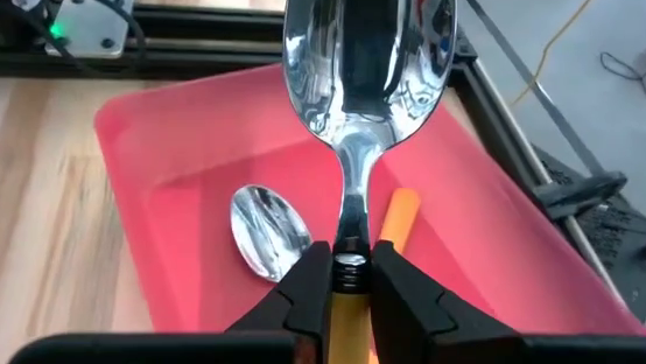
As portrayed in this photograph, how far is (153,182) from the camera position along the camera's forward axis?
0.756 feet

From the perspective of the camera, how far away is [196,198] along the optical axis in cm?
23.5

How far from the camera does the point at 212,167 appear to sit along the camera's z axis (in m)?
0.250

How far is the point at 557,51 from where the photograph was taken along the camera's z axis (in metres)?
1.930

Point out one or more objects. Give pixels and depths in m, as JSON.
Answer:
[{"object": "orange-handled metal spoon", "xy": [360, 53], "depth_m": 0.110}]

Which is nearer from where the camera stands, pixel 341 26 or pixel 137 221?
pixel 341 26

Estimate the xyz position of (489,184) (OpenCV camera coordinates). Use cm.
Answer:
(10.1, 0.2, 23.2)

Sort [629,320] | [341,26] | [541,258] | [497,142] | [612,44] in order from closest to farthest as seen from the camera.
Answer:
[341,26] → [629,320] → [541,258] → [497,142] → [612,44]

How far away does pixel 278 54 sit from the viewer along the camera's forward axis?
0.305 meters

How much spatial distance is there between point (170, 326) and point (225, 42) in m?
0.232

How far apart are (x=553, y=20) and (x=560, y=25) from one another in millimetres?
45

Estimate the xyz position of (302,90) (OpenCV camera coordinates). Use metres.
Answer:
(-0.006, -0.027, 0.111)

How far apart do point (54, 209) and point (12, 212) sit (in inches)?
0.86

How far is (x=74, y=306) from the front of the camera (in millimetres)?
191

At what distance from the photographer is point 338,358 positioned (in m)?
0.088

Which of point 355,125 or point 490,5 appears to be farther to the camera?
point 490,5

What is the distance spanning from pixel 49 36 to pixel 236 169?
0.523 ft

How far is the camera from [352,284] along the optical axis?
0.304 ft
